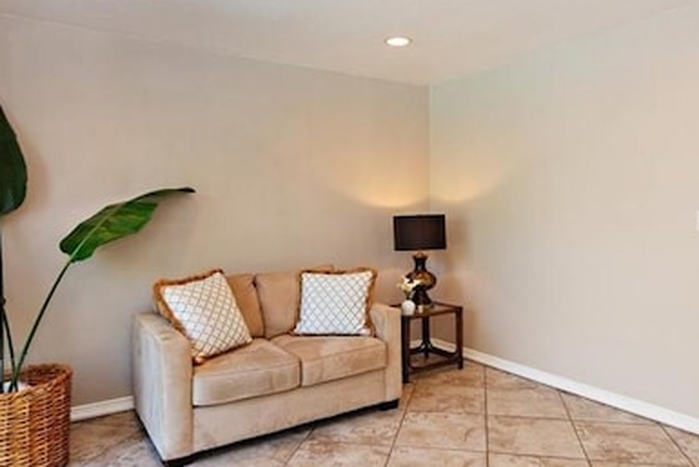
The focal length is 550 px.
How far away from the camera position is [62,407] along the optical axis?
2810mm

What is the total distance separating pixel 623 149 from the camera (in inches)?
127

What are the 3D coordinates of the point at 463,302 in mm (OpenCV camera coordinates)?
(975, 578, 4549)

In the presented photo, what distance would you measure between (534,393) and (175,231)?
263cm

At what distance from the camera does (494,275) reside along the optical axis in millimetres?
4217

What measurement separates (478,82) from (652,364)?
7.90 ft

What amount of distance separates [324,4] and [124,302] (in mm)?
2173

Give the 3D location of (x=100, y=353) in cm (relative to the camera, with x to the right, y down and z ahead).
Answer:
(-151, 73, 348)

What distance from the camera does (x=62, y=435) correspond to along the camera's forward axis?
281cm

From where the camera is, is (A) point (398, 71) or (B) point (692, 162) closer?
(B) point (692, 162)

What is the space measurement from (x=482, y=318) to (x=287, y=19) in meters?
2.68

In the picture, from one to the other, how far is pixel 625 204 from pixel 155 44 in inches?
123

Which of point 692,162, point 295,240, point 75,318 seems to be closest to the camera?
point 692,162

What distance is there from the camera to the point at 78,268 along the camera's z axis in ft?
11.1

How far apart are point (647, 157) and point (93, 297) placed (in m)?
3.41

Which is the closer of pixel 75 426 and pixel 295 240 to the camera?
pixel 75 426

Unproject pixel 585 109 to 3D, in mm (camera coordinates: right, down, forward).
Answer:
(1541, -803, 3423)

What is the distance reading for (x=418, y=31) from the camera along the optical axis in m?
3.31

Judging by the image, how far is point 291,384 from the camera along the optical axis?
9.97 ft

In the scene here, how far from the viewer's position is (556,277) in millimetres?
3709

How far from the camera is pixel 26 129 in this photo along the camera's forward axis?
10.7 ft

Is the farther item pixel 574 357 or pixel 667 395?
pixel 574 357

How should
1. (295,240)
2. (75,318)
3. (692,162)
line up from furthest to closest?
(295,240) → (75,318) → (692,162)
